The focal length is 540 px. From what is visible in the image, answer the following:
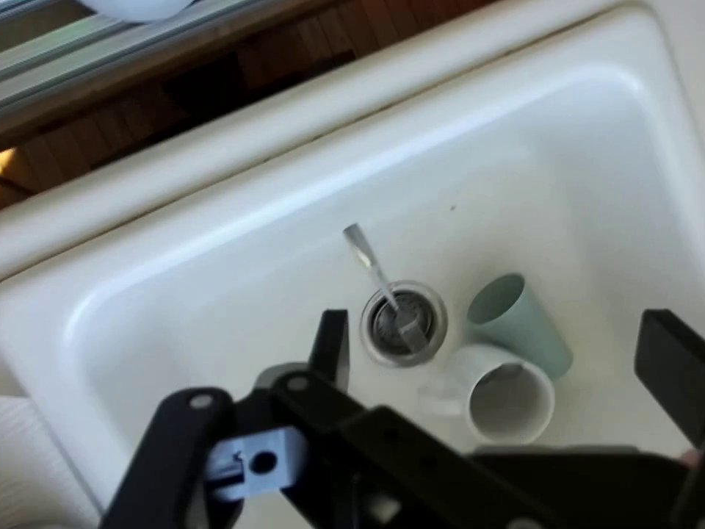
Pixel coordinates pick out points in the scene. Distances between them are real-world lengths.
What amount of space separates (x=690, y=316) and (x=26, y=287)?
63.8 cm

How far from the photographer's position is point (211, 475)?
0.325 ft

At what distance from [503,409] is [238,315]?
0.325m

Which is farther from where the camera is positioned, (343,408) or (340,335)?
(340,335)

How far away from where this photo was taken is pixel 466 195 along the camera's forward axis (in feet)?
2.198

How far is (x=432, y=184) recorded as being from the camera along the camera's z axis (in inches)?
26.11

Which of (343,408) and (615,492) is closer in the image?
(615,492)

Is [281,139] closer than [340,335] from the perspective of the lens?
No

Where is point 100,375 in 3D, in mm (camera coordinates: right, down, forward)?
(-208, 93, 465)

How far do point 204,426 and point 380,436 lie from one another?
3.4cm

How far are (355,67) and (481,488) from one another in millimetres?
448

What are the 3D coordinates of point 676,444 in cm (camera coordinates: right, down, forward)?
(44.9, 25.0, 71.4)

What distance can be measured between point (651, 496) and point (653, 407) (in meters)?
0.744

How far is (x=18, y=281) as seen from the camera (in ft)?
1.436

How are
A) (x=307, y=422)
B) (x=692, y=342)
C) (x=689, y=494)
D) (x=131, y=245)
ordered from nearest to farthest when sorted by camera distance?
(x=689, y=494), (x=307, y=422), (x=692, y=342), (x=131, y=245)

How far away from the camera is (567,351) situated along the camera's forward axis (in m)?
0.671

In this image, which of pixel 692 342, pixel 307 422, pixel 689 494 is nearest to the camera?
pixel 689 494

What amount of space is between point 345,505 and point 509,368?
542 mm

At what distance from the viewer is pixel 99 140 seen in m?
1.226

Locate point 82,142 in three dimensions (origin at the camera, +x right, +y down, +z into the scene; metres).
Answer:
(-0.587, -0.267, 1.230)

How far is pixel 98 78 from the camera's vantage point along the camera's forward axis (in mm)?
549

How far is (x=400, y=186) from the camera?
2.162ft

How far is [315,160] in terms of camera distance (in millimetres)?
455
